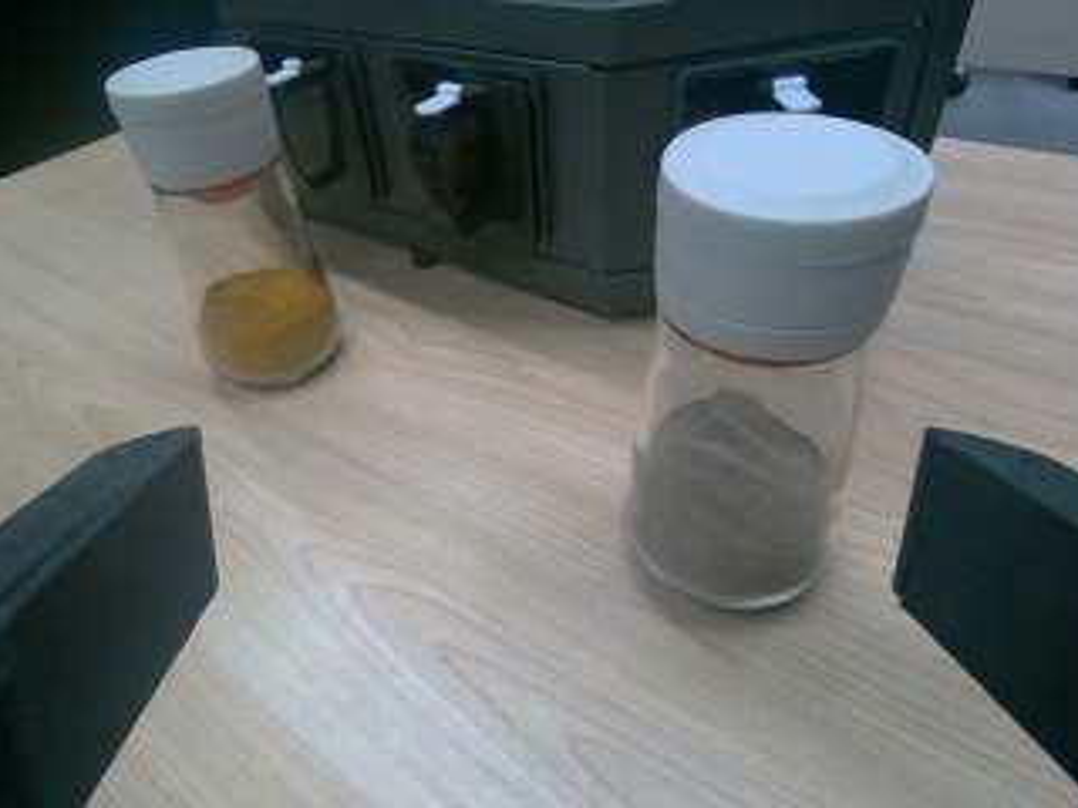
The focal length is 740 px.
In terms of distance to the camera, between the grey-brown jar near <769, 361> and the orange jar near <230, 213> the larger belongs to the orange jar.
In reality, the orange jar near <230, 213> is 2 inches wide.
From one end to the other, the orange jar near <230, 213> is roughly 6 inches.
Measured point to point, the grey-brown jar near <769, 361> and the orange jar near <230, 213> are 9 inches apart.
